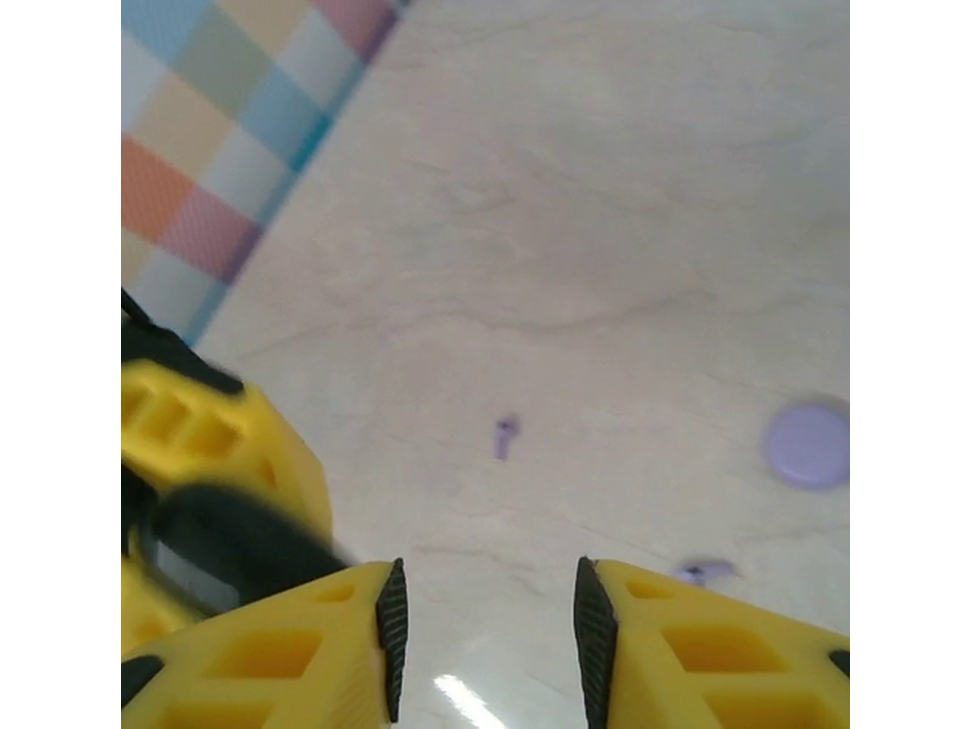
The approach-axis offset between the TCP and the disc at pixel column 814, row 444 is 21.7 cm.
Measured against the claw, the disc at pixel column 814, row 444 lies right.
